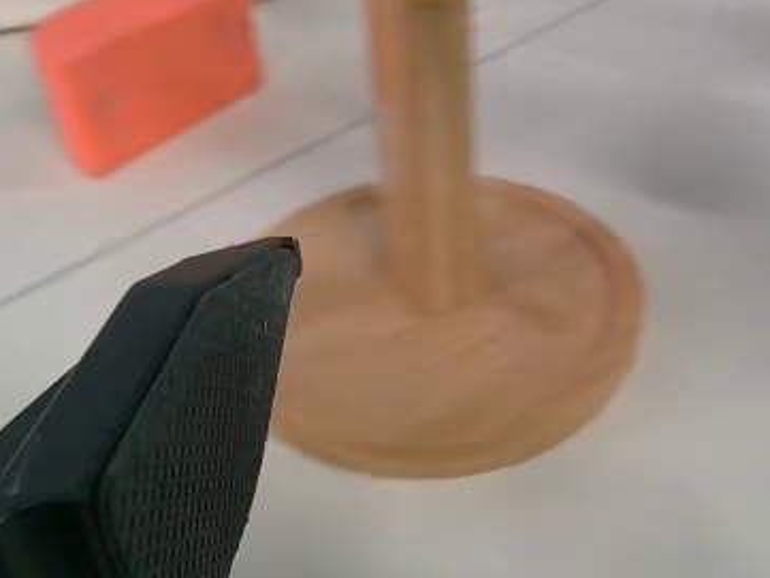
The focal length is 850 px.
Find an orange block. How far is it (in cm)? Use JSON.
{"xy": [139, 62], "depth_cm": 33.0}
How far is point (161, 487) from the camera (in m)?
0.065
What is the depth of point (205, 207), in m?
0.314
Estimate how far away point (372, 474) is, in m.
0.213
